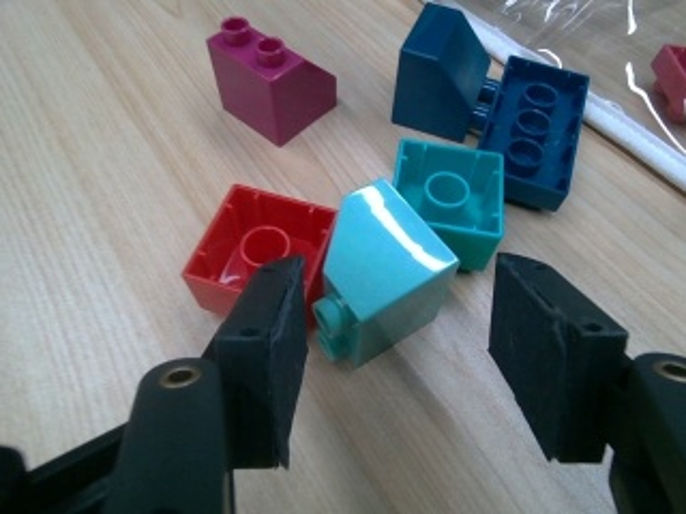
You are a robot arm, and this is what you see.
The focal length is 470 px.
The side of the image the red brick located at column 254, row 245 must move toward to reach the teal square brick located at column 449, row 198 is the right.
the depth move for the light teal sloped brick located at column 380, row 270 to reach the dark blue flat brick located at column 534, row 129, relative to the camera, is farther
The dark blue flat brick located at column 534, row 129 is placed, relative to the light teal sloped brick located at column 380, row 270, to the right in this shot.
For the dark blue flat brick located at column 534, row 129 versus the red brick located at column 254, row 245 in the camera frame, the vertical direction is up.
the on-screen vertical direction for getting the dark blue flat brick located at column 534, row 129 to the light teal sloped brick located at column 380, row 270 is down
